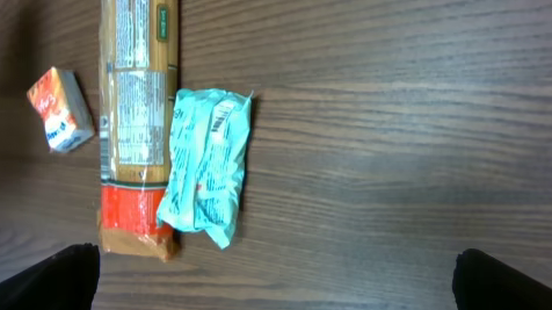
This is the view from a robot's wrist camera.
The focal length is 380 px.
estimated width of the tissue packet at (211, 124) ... 6.1 centimetres
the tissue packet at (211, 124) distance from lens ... 30.9 centimetres
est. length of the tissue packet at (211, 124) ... 11.9 centimetres
